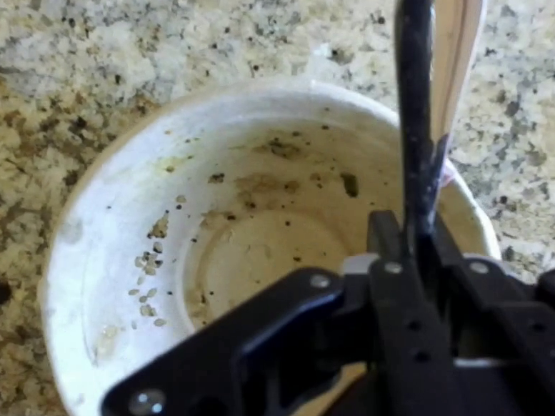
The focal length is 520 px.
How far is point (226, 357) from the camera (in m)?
0.094
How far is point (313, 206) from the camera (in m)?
0.286
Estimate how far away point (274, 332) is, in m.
0.102
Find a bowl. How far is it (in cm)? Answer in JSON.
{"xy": [226, 198], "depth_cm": 28.2}
